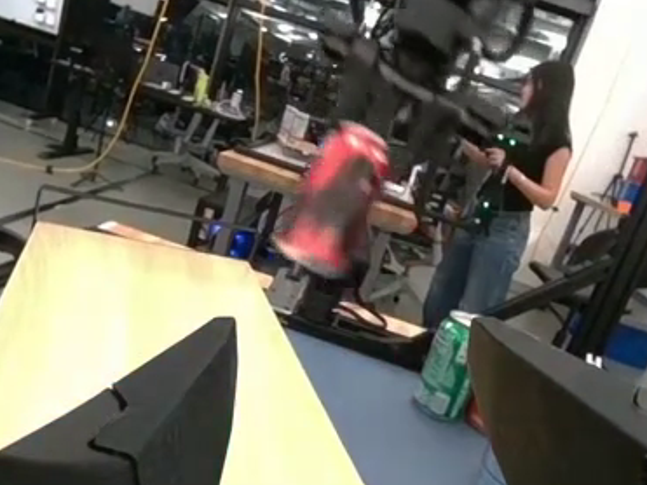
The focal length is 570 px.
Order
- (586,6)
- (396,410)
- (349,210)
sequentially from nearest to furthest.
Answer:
(349,210) → (396,410) → (586,6)

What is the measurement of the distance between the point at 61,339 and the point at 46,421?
7.9 cm

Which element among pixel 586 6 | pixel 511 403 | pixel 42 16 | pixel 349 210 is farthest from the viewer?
pixel 586 6

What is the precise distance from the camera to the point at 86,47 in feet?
11.947

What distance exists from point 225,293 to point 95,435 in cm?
42.4

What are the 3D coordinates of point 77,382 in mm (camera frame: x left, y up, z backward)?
(131, -74, -293)

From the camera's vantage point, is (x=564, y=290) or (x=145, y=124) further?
(x=145, y=124)

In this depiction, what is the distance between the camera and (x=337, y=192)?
49.8 centimetres

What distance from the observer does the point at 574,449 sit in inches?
2.90

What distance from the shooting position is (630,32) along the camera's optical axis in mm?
4438

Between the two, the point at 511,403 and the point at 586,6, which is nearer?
the point at 511,403

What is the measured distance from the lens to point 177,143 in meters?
3.920

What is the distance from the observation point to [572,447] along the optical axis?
0.243 feet

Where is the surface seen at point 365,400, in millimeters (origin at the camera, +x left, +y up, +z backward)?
(-50, -194, -695)

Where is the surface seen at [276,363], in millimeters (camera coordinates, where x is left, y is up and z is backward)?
(33, -85, -393)

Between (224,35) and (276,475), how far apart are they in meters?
4.053

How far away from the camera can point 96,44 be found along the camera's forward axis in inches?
143.62

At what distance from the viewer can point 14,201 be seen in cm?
299.5

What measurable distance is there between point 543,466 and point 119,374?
0.277 meters

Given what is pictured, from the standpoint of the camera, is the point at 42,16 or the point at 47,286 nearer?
the point at 47,286

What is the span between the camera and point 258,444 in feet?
1.002

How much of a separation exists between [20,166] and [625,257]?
3.704 metres

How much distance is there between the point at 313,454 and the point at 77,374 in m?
0.135
